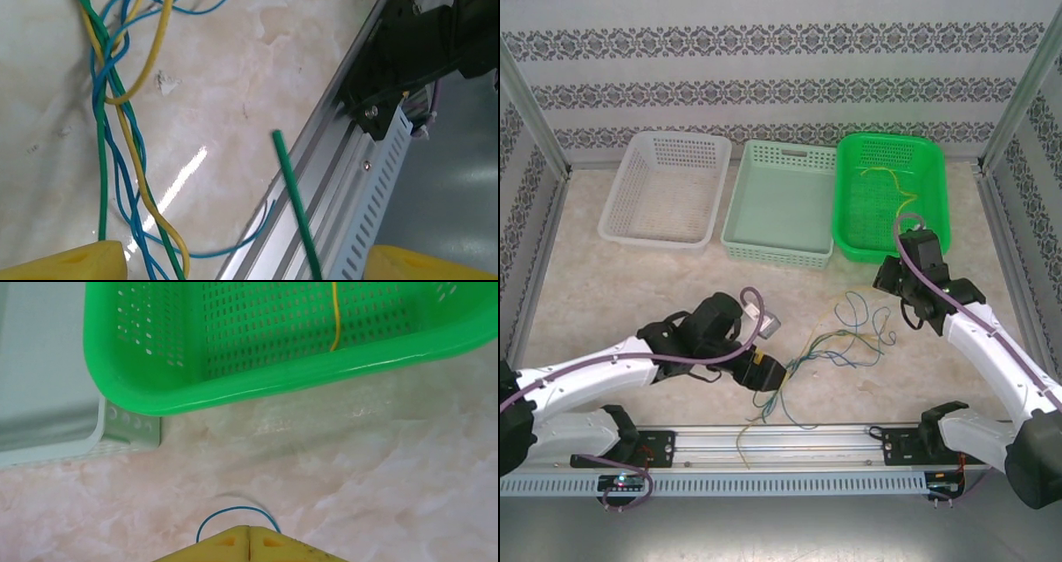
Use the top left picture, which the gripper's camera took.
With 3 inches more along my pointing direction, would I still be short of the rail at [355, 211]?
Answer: Yes
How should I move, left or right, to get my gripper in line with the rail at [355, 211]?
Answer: right
